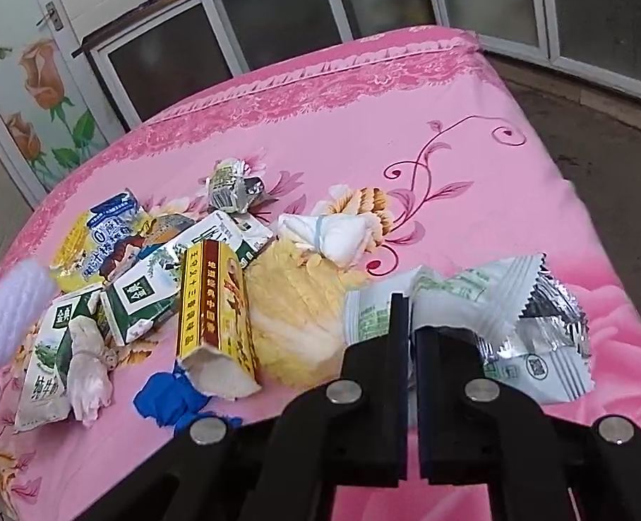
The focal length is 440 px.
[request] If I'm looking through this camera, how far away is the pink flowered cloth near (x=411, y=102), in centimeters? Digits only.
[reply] 49.8
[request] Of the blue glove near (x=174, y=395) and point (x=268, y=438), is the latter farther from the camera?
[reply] no
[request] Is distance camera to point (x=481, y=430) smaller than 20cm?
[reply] yes
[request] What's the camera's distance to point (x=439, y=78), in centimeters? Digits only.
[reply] 52.1
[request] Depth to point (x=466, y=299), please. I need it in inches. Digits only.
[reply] 4.8
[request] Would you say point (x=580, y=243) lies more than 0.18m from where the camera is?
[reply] yes
